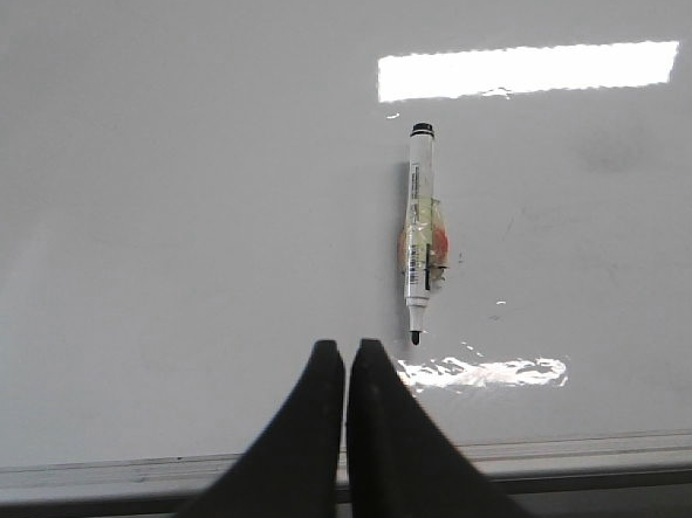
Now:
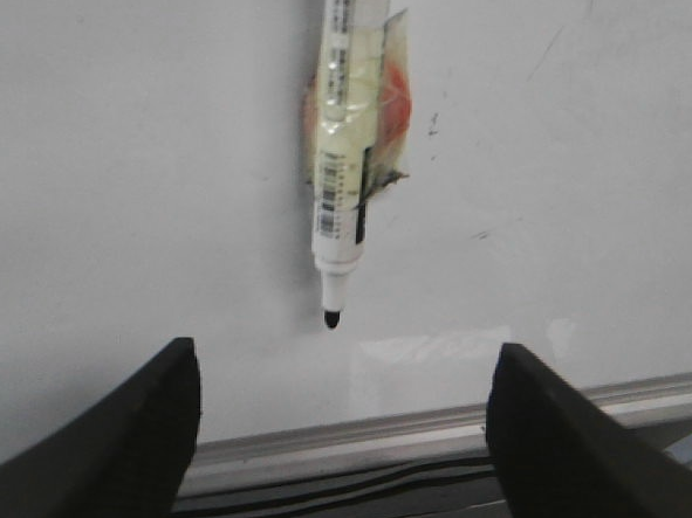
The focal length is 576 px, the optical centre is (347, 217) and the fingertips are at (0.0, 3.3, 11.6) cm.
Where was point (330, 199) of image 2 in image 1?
[413, 265]
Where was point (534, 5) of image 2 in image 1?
[496, 209]
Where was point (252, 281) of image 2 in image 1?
[373, 327]
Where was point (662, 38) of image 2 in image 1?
[564, 224]
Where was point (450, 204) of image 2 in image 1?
[474, 294]
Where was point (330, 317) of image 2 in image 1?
[415, 335]
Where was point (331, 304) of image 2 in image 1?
[415, 327]
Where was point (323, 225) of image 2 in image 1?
[410, 278]
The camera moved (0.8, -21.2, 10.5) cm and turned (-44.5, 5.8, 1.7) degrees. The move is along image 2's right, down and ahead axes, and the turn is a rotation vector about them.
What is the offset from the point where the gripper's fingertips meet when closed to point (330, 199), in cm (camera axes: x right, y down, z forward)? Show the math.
Same point in image 1: (413, 265)
Lens distortion: small
Without the rotation = (413, 265) rotated by (44.5, -5.8, -1.7) degrees = (355, -262)
Parallax in y = -262 - 199 = -461 px
Pixels from centre = -262 - 217 = -479 px
Depth = (focal length * move down - pixels from centre * move ahead) / parallax = (576 * (-21.2) - (-479) * 10.5) / (-461) = (-12211.2 - (-5029.5)) / (-461) = -7181.7 / (-461) = 15.6 cm
Right of the camera = (x - centre x) * depth / focal length = (330 - 347) * 15.6 / 576 = -0.5 cm
Down from the camera = (y - centre y) * depth / focal length = (199 - 217) * 15.6 / 576 = -0.5 cm
Offset = (right, down, depth) - fingertips = (-0.5, -0.5, 15.6) - (0.0, 3.3, 11.6) = (-0.5, -3.8, 4.0) cm
Between the fingers? no
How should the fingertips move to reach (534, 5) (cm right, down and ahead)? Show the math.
Same point in image 1: (496, 209)
Lens distortion: small
Without the rotation = (496, 209) rotated by (44.5, -5.8, -1.7) degrees = (471, -363)
Parallax in y = -363 - 5 = -368 px
Pixels from centre = -363 - 217 = -580 px
Depth = (focal length * move down - pixels from centre * move ahead) / parallax = (576 * (-21.2) - (-580) * 10.5) / (-368) = (-12211.2 - (-6090)) / (-368) = -6121.2 / (-368) = 16.6 cm
Right of the camera = (x - centre x) * depth / focal length = (534 - 347) * 16.6 / 576 = 5.4 cm
Down from the camera = (y - centre y) * depth / focal length = (5 - 217) * 16.6 / 576 = -6.1 cm
Offset = (right, down, depth) - fingertips = (5.4, -6.1, 16.6) - (0.0, 3.3, 11.6) = (5.4, -9.4, 5.0) cm
Between the fingers? no
